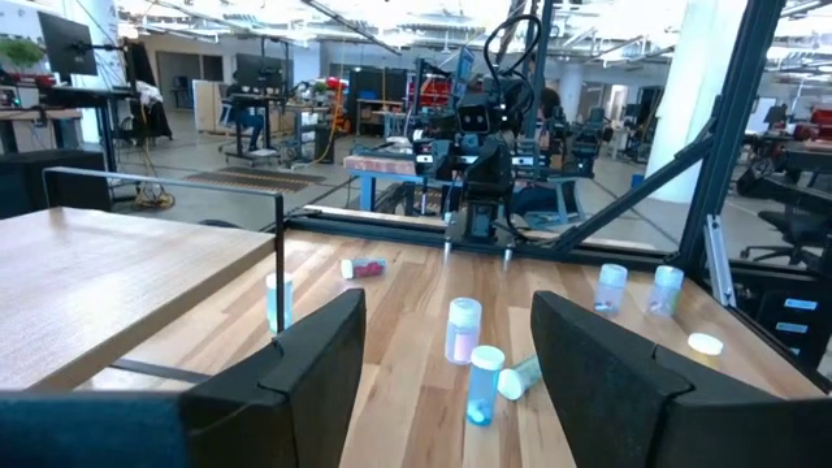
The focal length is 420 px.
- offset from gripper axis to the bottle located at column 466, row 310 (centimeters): right: 4; down: 15
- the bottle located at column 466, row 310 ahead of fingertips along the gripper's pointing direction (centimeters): 27
